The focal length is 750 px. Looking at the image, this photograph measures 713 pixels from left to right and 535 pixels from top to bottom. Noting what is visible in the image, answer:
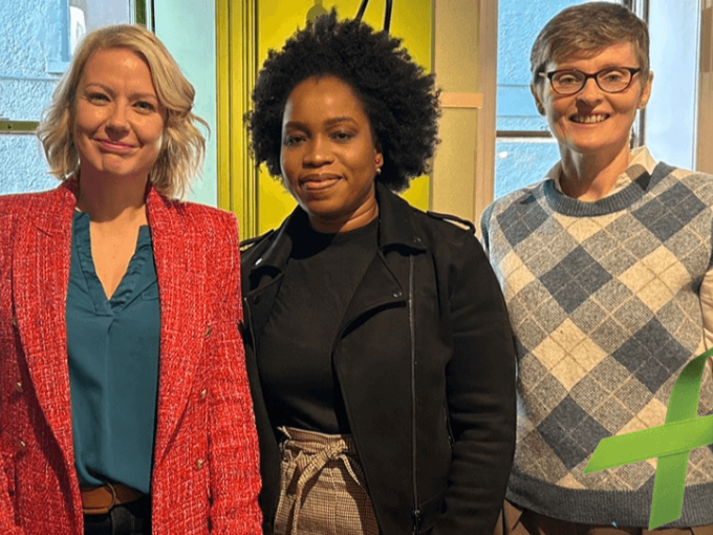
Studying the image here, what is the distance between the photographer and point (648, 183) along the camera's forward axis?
1.57m

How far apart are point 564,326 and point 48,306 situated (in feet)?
3.22

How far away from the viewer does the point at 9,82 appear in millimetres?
2613

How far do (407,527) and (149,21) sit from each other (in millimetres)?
1881

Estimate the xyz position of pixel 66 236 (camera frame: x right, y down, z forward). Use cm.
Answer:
(-52, -6, 136)

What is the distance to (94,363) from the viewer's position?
4.24ft

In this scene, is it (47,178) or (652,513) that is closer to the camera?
(652,513)

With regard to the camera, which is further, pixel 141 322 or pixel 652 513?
pixel 141 322

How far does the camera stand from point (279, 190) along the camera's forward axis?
8.38ft

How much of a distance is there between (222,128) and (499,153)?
116 centimetres

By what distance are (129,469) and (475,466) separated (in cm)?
62

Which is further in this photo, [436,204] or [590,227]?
[436,204]

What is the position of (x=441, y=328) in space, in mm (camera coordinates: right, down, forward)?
(162, 117, 1432)

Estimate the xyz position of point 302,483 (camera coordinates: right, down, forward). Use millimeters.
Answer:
(-101, 404, 1414)

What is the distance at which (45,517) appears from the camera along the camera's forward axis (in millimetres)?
1289

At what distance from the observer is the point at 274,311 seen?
1479mm

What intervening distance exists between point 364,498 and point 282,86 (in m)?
0.85

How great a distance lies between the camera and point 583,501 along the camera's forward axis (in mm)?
1476

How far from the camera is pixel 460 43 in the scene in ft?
8.70

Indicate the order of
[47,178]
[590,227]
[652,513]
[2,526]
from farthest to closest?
1. [47,178]
2. [590,227]
3. [2,526]
4. [652,513]

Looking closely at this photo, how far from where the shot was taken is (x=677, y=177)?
5.16 feet

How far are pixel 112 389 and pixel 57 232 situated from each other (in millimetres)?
303

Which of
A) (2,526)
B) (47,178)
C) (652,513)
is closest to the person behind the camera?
(652,513)
